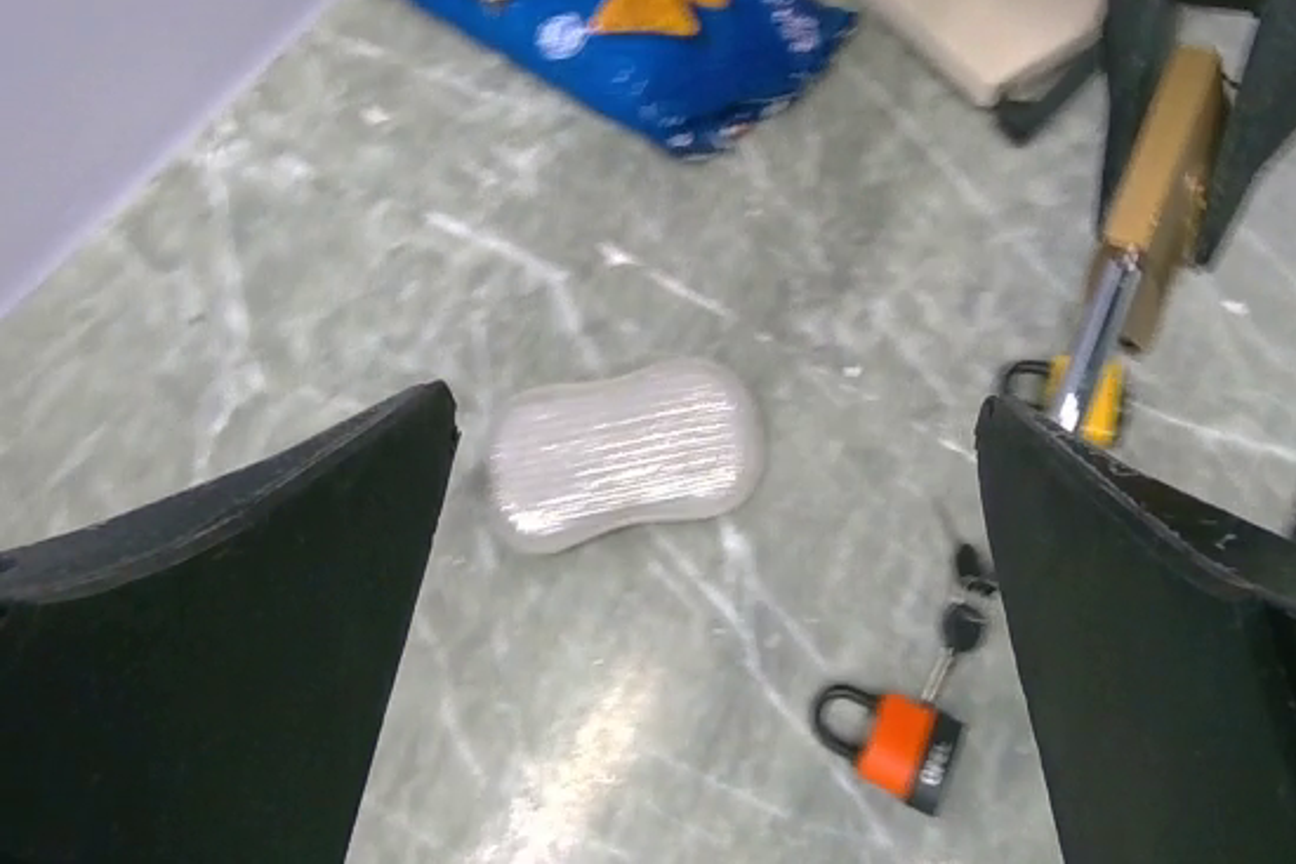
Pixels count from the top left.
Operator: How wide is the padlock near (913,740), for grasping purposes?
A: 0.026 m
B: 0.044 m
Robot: B: 0.044 m
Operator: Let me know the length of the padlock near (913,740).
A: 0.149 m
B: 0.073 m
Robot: B: 0.073 m
